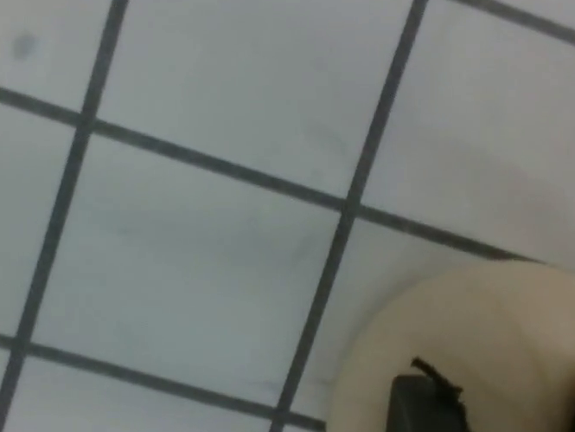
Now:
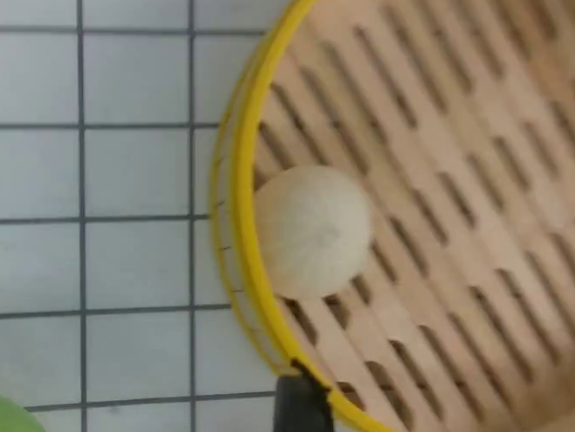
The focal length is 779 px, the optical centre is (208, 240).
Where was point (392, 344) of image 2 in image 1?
out of view
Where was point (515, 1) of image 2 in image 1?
out of view
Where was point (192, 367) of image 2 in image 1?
out of view
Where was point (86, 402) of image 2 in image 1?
out of view
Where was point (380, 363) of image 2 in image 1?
out of view
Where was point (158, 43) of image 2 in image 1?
out of view
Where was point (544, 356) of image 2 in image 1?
out of view
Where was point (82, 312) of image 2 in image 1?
out of view
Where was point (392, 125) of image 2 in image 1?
out of view
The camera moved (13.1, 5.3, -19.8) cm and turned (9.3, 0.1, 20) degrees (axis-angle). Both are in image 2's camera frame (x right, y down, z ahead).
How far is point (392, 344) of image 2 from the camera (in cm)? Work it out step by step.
Same point in image 1: out of view, so can't triangulate
Depth ≈ 33.0 cm
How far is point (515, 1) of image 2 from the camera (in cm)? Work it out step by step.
Same point in image 1: out of view, so can't triangulate
Depth ≈ 33.2 cm
